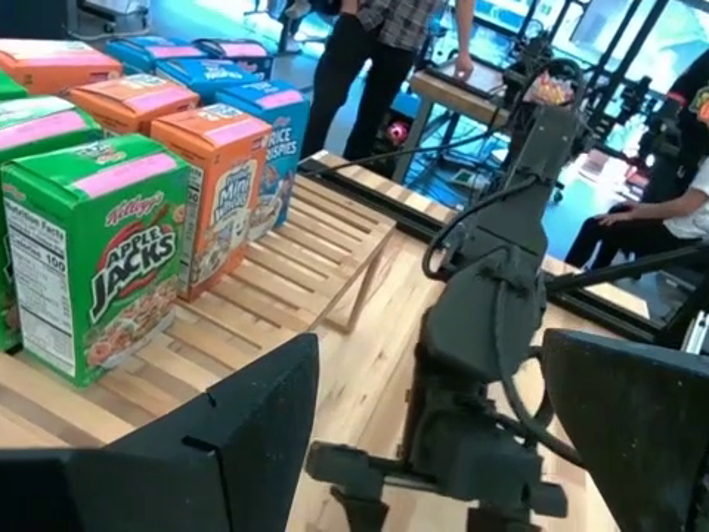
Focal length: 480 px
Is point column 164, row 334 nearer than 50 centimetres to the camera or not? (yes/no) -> yes
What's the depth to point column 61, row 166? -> approx. 21.8 centimetres
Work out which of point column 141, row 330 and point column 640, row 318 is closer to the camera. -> point column 141, row 330
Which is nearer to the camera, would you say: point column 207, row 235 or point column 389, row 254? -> point column 207, row 235
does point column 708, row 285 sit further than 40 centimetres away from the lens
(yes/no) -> yes
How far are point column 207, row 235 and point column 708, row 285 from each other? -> approx. 74.2 centimetres
